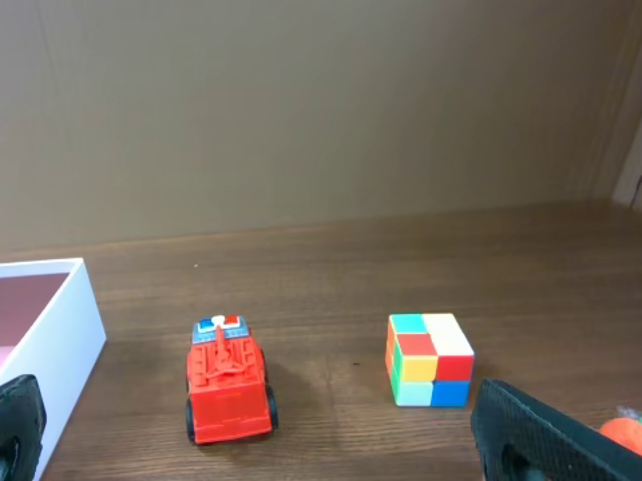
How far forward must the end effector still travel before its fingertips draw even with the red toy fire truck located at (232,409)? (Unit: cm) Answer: 13.2 cm.
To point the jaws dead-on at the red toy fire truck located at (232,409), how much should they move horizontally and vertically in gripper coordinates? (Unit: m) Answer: 0.020 m to the left; 0.140 m down.
